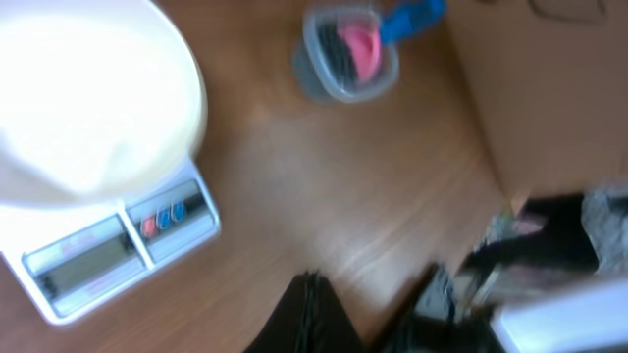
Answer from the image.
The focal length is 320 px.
Input: Depth to the spot at pixel x=311, y=120, please. Use metres.
Output: 0.440
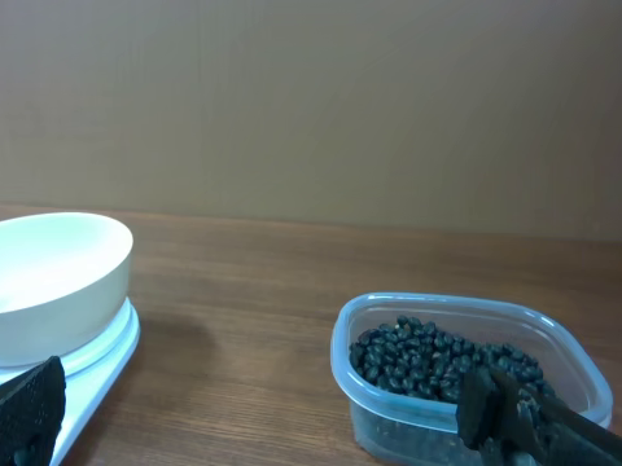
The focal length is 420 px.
Input: Depth to the spot at pixel x=375, y=49, please. Use metres.
Output: 0.538
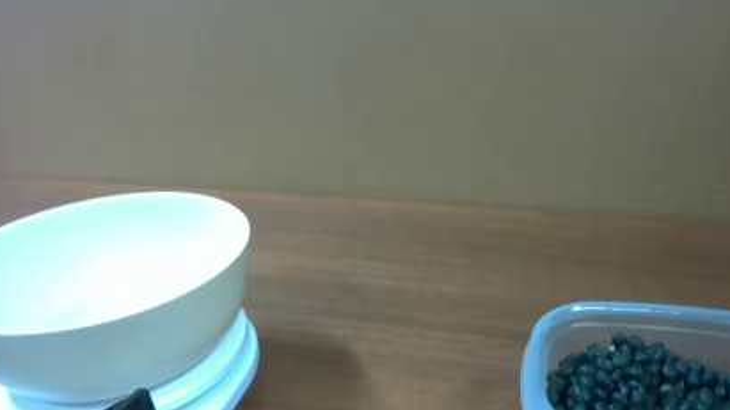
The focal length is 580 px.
Input: Depth to the spot at pixel x=297, y=396, please. Use metres.
Output: 0.372
